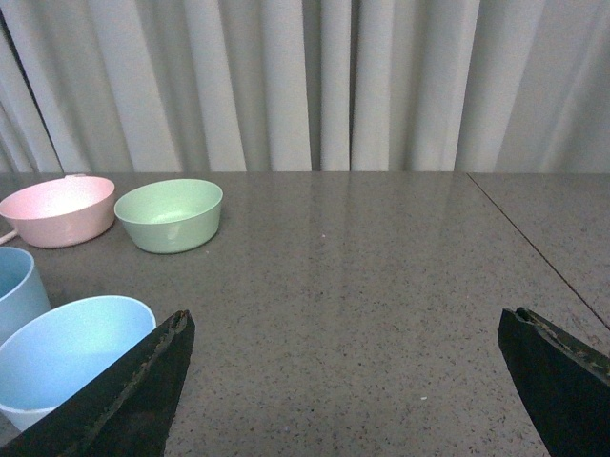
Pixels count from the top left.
Looking down the gripper's axis, the fingertips are behind the green bowl @ (147,214) by 33.7cm.
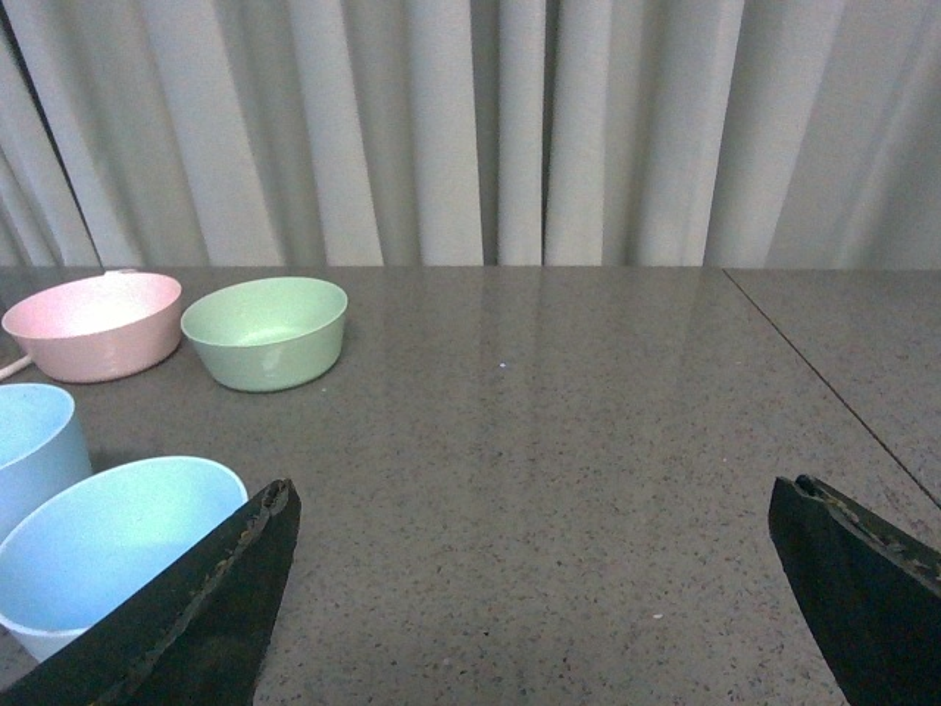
Looking down the gripper's axis, the fingertips are behind the blue cup @ (44,455) by 11.1cm.
